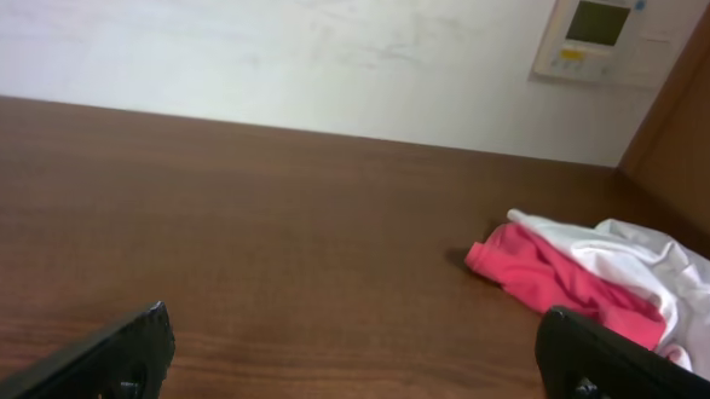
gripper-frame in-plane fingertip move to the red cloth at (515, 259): Right 152 millimeters, down 152 millimeters
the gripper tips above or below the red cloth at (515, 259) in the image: Below
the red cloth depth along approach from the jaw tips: 238 millimeters
